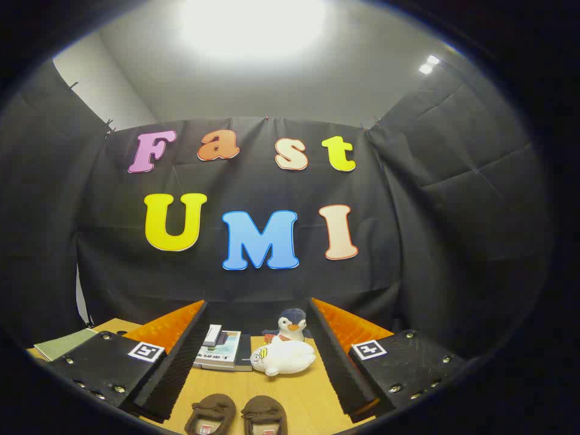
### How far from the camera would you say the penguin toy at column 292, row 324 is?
roughly 0.554 metres

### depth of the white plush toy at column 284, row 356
roughly 0.422 metres

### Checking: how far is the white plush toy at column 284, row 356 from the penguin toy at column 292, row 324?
roughly 0.142 metres

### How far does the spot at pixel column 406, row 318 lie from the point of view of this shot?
roughly 0.699 metres

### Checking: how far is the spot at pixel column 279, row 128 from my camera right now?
roughly 1.121 metres

